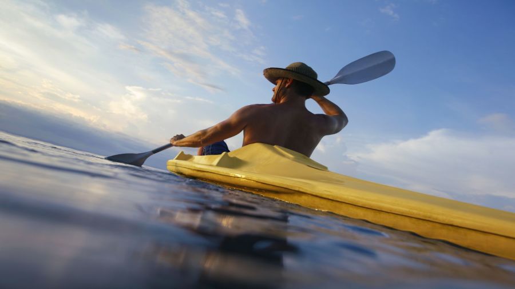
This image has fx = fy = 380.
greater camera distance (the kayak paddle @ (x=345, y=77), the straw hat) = kayak paddle
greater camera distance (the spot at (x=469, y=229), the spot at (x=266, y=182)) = spot at (x=266, y=182)
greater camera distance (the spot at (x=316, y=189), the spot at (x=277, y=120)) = spot at (x=277, y=120)
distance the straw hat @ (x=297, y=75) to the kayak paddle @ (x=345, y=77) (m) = 1.0
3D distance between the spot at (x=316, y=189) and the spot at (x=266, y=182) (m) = 0.2
